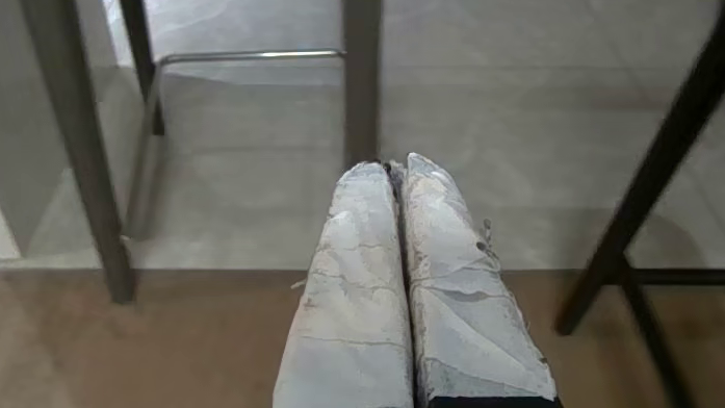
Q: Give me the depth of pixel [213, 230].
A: Estimated at 111.4 centimetres.
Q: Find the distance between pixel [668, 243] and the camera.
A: 111.7 centimetres from the camera.
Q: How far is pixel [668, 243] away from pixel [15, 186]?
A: Around 104.7 centimetres.
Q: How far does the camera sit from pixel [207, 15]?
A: The depth is 172.4 centimetres.
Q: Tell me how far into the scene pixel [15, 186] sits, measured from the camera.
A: Looks like 102.4 centimetres.
